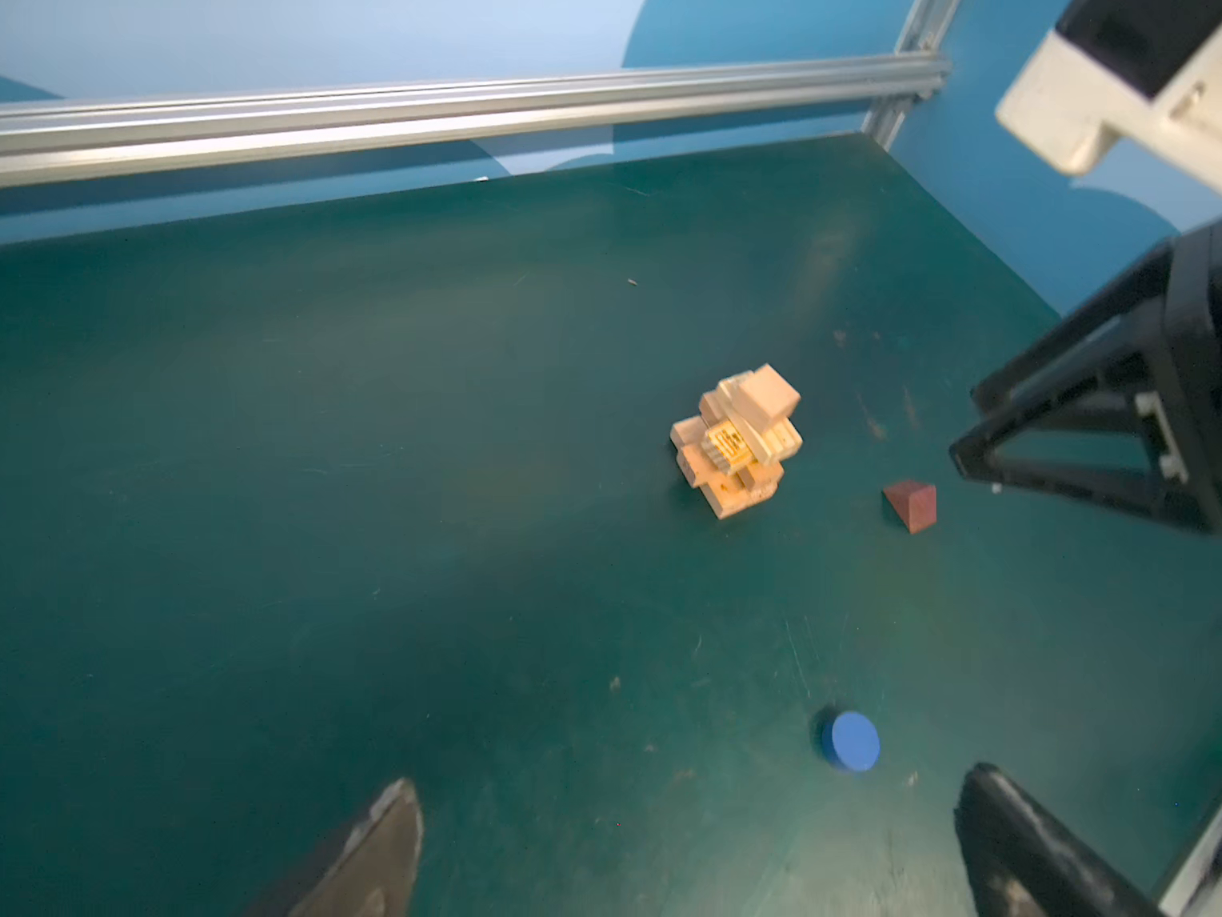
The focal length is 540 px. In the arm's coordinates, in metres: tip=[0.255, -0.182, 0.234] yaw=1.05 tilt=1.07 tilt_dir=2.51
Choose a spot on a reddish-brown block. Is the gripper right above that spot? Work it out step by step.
Reddish-brown block: pixel (913, 498)
Going straight down, the gripper lands at: (591, 851)
Offset right in the image ≈ 0.225 m
Offset up in the image ≈ 0.212 m
Image right, in the arm's axes = (cos(yaw), sin(yaw)) = (cos(1.05), sin(1.05)) = (0.498, 0.867)
Image up, in the arm's axes = (-sin(yaw), cos(yaw)) = (-0.867, 0.498)
Move = offset right × image right + offset up × image up = 0.225 × (0.498, 0.867) + 0.212 × (-0.867, 0.498) = (-0.072, 0.301) m
Goal = tip + move = (0.255, -0.182) + (-0.072, 0.301) = (0.183, 0.119) m
Length of the move = √((-0.072)² + 0.301²) = 0.309 m
Lined up (within 0.02 m)? 0.309 ≥ 0.02, so no
